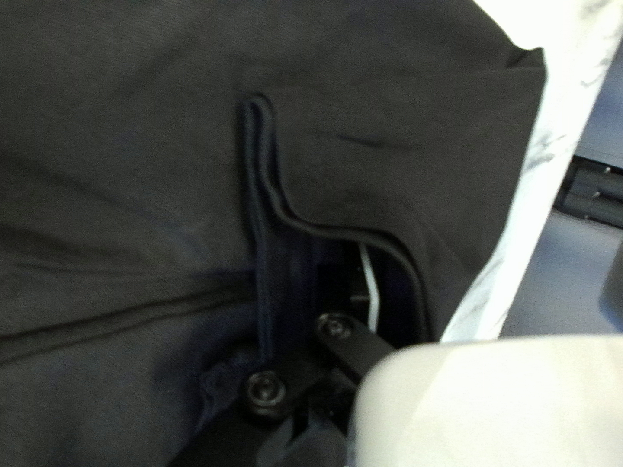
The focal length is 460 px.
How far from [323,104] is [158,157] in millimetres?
53

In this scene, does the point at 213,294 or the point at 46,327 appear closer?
the point at 46,327

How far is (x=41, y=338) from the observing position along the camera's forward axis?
10.5 centimetres

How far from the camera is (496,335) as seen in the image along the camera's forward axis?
1.564 feet

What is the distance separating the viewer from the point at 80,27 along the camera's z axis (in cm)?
8.6

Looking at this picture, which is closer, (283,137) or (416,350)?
(416,350)

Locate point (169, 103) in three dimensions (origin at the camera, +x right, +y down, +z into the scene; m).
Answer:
(-0.033, -0.030, 0.105)

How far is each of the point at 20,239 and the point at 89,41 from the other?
0.142 ft

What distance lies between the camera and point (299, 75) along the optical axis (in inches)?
5.20

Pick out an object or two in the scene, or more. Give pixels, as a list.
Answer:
- shirt (411, 156)

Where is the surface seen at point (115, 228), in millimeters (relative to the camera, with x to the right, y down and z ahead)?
(-47, -1, 107)

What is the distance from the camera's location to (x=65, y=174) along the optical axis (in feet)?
0.310

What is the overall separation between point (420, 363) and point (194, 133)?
76mm

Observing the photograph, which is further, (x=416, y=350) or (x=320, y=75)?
(x=320, y=75)

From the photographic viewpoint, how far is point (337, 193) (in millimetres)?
140

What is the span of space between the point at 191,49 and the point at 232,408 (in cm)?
8.1

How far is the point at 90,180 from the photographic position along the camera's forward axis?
9.9 centimetres

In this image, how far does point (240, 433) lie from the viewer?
0.292ft
